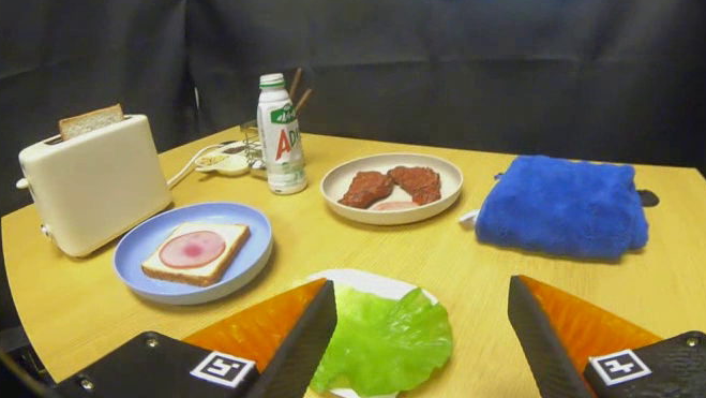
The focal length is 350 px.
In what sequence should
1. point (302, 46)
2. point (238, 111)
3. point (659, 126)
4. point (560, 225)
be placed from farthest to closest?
point (238, 111) > point (302, 46) > point (659, 126) > point (560, 225)

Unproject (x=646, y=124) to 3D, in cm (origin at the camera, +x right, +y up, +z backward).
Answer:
(52.4, 12.8, -44.0)

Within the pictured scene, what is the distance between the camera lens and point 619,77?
42.5 cm

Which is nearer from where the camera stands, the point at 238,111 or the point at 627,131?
the point at 627,131

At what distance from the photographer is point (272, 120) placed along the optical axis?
17.36 inches

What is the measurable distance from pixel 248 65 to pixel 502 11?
24.43 inches

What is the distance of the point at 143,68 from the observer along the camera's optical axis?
0.861m

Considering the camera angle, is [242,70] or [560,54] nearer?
[560,54]

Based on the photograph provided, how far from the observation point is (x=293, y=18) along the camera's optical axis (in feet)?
2.139

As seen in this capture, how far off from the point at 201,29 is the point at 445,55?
70.0 centimetres

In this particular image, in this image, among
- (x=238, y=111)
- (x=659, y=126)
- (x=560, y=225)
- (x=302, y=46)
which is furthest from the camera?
(x=238, y=111)

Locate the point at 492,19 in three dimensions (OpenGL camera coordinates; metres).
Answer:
(0.232, 0.349, -0.480)

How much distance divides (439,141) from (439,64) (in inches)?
6.93

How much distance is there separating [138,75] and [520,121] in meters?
1.071

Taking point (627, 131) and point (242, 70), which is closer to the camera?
point (627, 131)

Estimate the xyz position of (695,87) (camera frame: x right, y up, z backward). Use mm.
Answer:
(601, 193, -346)

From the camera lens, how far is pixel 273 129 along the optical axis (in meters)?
0.448

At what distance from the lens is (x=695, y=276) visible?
0.590 feet

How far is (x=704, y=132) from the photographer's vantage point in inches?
14.89

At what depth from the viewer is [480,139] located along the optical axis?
622mm

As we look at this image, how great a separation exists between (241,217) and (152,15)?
888 millimetres

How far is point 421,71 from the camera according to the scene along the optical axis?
0.596 metres

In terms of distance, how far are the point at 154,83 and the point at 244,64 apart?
0.386 metres
